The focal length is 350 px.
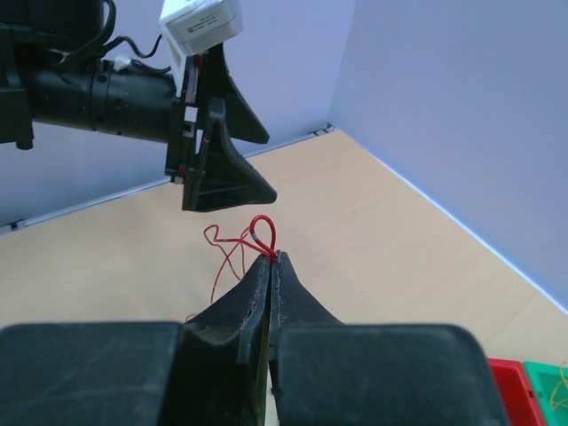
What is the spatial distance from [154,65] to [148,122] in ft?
0.991

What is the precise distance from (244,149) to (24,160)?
14.76 inches

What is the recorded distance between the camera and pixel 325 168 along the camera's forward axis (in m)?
0.708

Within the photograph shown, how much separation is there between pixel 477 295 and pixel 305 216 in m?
0.298

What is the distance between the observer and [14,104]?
21.5 centimetres

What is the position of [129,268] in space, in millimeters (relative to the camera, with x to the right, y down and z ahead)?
(-221, 75, 491)

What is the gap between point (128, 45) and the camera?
473 mm

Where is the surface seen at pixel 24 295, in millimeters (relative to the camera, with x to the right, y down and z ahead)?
(-333, 103, 442)

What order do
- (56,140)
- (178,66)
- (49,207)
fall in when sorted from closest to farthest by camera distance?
(178,66) < (56,140) < (49,207)

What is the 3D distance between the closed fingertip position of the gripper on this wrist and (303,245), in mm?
418

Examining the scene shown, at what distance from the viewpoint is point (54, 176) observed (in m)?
0.540

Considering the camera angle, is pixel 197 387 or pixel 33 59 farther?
pixel 33 59

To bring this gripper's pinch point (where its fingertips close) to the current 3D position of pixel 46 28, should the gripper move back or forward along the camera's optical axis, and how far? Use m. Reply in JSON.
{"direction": "forward", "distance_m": 0.070}

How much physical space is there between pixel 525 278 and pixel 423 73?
38.6 centimetres

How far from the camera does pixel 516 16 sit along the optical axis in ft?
1.507

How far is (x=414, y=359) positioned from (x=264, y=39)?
648mm

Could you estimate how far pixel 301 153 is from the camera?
2.404 feet

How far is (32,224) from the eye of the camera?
0.523 metres

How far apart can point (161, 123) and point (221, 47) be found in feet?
0.292

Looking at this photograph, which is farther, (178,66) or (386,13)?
(386,13)

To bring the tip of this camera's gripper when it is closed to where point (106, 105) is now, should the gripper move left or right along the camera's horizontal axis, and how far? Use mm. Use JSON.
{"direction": "left", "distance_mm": 127}

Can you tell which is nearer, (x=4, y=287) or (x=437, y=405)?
(x=437, y=405)

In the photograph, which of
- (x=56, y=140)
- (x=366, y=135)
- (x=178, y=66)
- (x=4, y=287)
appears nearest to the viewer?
(x=178, y=66)

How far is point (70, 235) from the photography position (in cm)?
51.6

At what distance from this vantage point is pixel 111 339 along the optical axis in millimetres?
33

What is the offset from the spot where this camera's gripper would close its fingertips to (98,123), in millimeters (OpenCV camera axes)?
(-137, -89, 115)

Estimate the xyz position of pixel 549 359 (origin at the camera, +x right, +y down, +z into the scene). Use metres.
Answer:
(0.366, 0.200, 0.480)
